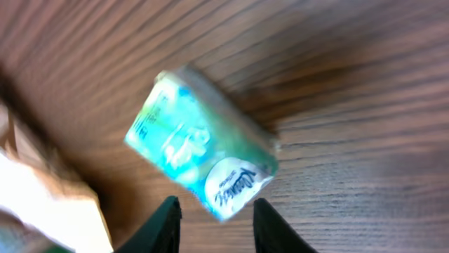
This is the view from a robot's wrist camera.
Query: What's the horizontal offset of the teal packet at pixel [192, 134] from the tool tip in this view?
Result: Left by 13 mm
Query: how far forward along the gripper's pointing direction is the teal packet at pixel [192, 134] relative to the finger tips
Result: Approximately 18 mm
